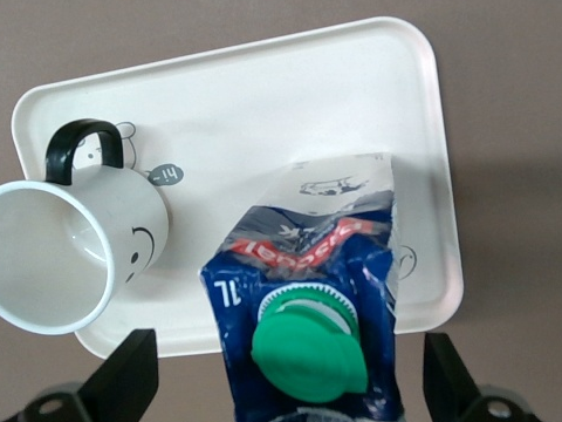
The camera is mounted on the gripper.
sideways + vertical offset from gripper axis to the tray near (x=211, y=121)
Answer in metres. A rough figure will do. Go 0.07 meters to the left and 0.08 meters up.
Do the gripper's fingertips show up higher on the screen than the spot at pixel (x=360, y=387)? Yes.
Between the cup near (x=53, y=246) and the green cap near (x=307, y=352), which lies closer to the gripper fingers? It's the green cap.
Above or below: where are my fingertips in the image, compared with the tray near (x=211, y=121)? The fingertips appear below the tray near (x=211, y=121) in the image.
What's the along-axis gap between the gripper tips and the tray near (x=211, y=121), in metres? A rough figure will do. 0.17 meters.
